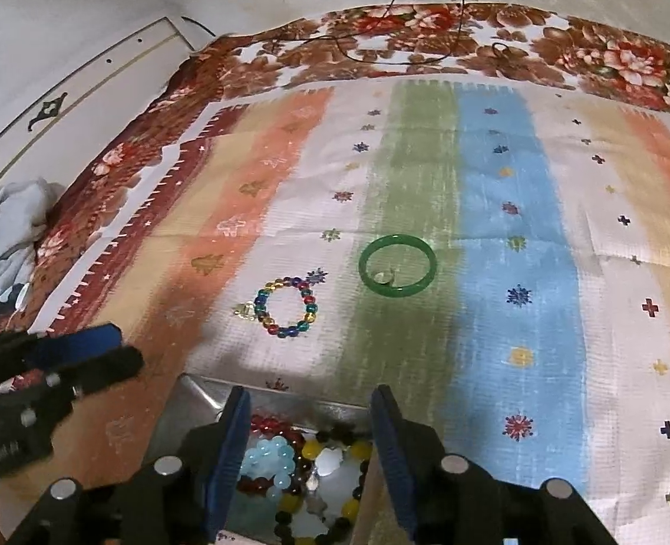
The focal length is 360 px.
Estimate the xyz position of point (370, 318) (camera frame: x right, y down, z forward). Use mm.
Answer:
(31, 39, 308)

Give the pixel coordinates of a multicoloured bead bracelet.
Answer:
[287, 305]

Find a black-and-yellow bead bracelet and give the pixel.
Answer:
(347,508)

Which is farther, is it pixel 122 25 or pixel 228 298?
pixel 122 25

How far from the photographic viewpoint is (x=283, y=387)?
282mm

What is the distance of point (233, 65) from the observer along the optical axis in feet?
2.810

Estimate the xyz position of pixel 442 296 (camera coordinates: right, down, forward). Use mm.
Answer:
(94, 20, 307)

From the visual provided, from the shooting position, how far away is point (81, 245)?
0.498 metres

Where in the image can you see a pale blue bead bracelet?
(271, 452)

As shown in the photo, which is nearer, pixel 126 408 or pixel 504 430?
pixel 504 430

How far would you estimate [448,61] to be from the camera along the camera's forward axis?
65.2 centimetres

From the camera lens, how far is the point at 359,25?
835mm

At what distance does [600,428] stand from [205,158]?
0.644 meters

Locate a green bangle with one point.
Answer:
(395,266)

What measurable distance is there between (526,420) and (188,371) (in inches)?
11.25

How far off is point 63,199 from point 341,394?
2.551 ft

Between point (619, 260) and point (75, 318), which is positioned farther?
point (75, 318)

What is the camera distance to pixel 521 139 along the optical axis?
0.435 m

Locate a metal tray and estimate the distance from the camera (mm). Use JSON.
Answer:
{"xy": [194, 393], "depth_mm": 238}

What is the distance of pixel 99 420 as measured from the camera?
279mm

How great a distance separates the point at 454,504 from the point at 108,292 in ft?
1.549

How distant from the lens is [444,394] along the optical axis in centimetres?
25.0

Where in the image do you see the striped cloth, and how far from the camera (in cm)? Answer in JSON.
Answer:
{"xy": [518, 257], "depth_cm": 31.4}
